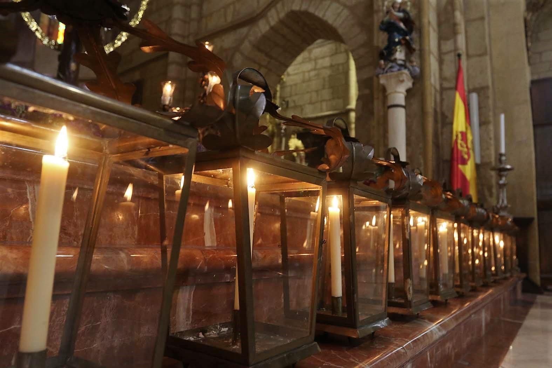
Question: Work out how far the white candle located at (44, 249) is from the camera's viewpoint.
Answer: 0.703m

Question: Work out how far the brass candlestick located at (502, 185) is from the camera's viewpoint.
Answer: 4.452m

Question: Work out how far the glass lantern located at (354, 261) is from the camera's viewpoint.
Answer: 1.214m

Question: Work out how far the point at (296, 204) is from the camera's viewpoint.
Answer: 1.122m

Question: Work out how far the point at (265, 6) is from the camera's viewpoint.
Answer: 5.430m

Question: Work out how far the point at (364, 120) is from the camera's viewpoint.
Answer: 4.475m

